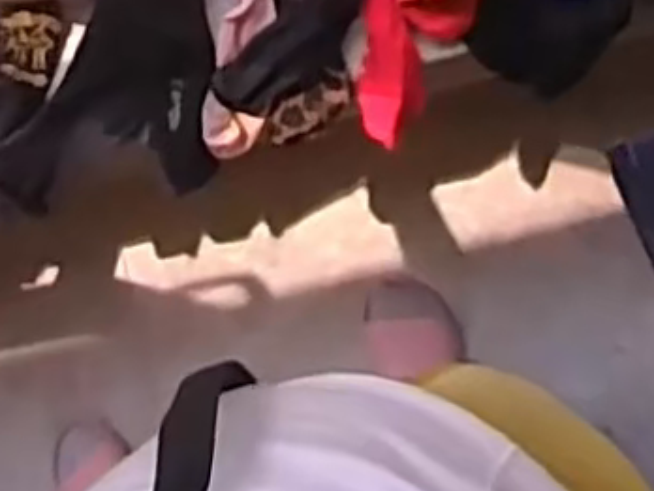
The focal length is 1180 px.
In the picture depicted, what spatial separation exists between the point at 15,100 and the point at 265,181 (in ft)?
1.61

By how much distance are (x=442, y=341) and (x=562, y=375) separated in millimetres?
146

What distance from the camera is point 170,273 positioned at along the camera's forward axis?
145.5 cm

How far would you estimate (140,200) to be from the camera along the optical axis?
1441mm

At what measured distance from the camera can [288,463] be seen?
517mm

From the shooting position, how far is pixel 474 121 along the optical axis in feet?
4.58

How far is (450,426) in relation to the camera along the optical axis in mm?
557

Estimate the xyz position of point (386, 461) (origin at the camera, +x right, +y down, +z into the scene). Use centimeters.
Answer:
(2.5, 9.3, 52.7)

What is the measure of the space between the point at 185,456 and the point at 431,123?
0.97 meters

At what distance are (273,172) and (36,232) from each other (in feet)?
1.01

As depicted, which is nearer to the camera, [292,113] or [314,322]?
[292,113]

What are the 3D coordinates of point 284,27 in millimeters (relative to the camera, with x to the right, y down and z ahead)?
(-34, -176, 947)

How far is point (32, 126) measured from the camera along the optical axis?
0.97m

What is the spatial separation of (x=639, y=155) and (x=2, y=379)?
1.19m

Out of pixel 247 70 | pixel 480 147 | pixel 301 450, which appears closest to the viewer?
pixel 301 450

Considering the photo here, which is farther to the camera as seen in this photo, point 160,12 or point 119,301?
point 119,301

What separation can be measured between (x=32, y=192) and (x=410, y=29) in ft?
1.15

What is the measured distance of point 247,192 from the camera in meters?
1.43

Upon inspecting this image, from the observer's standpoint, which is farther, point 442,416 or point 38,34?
point 38,34

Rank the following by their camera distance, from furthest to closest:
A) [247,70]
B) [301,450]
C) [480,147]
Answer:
[480,147], [247,70], [301,450]

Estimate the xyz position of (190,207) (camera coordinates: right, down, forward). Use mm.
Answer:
(-166, -46, 1437)

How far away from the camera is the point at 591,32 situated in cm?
94.3

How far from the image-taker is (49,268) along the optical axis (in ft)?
4.81
